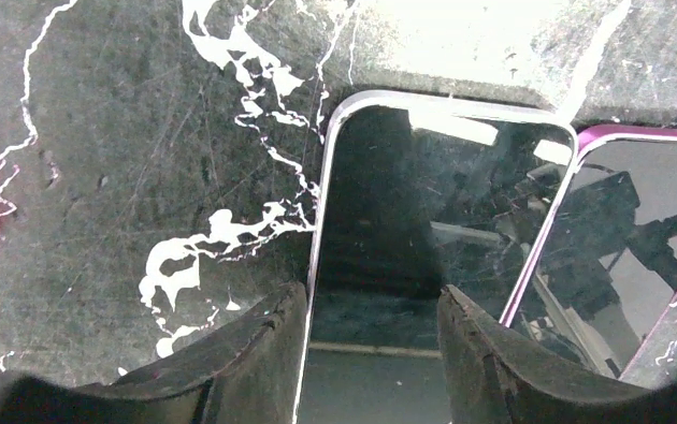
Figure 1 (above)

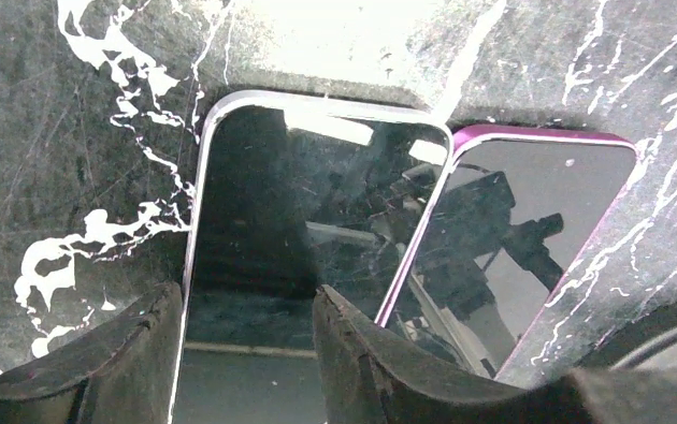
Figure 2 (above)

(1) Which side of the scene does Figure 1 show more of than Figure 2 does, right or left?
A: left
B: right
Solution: A
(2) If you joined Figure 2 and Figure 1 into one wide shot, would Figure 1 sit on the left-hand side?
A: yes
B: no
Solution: A
